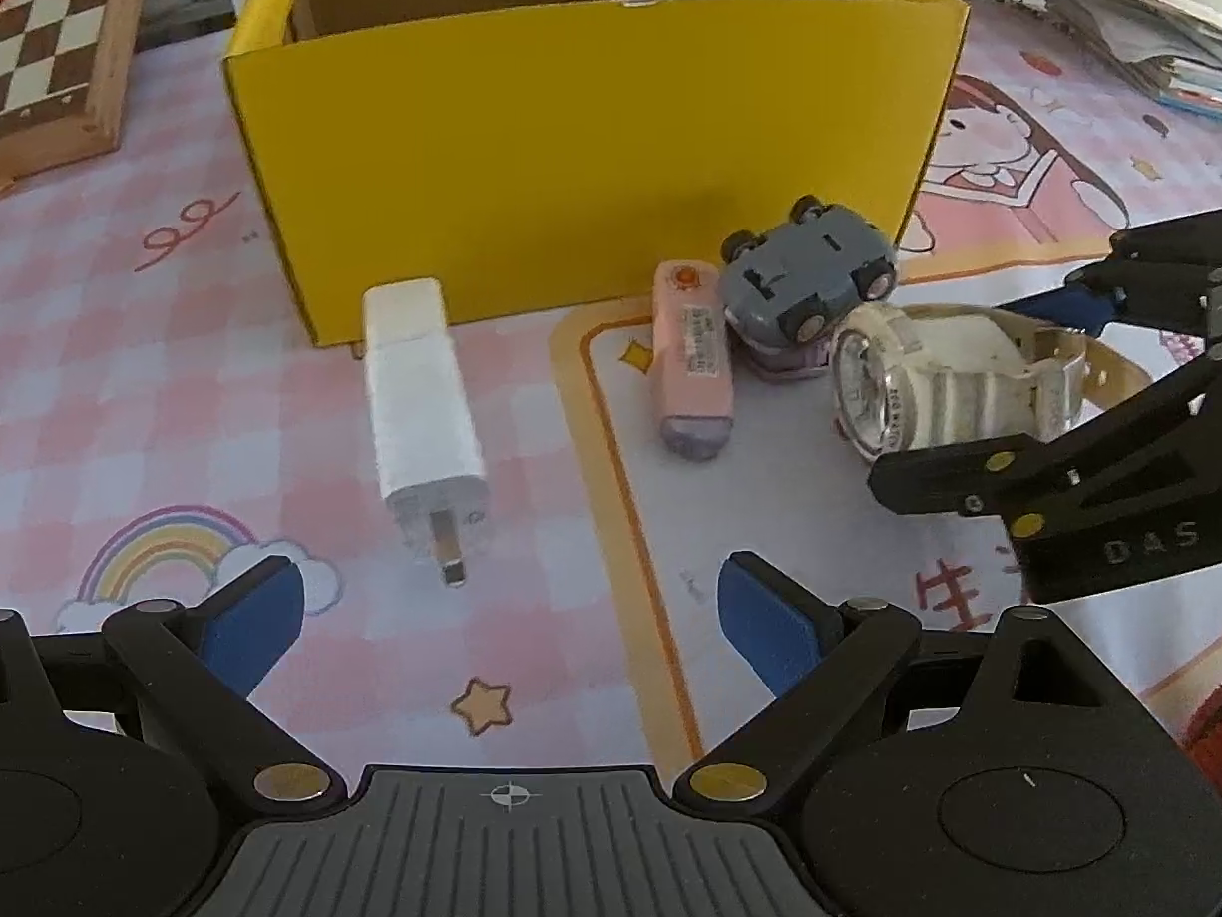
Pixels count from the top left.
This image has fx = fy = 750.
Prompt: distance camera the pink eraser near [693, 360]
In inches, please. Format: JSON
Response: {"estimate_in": 9.3}

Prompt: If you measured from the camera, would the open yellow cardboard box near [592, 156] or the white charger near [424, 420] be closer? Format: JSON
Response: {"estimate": "white charger"}

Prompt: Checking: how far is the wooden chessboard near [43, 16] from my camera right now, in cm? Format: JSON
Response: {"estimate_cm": 35.7}

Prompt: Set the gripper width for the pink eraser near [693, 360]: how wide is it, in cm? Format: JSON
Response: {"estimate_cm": 2.6}

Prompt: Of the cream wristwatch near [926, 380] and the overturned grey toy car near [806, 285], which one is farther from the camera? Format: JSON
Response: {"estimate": "overturned grey toy car"}

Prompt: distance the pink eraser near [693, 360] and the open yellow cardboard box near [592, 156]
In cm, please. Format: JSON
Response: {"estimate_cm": 7.3}

